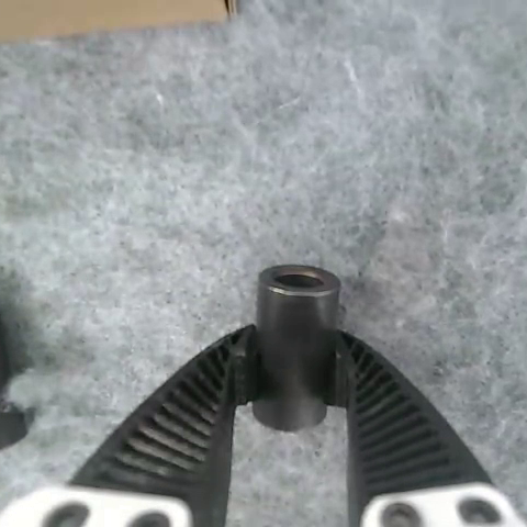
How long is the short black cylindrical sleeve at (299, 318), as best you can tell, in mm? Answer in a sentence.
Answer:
The physical length of the short black cylindrical sleeve at (299, 318) comes to roughly 39 millimetres.
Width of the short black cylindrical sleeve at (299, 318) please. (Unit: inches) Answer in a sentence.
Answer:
Side to side, the width of the short black cylindrical sleeve at (299, 318) is about 0.7 inches.
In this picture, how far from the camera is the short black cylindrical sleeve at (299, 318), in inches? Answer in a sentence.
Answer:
The z-distance from the camera to the short black cylindrical sleeve at (299, 318) is 4.3 inches.
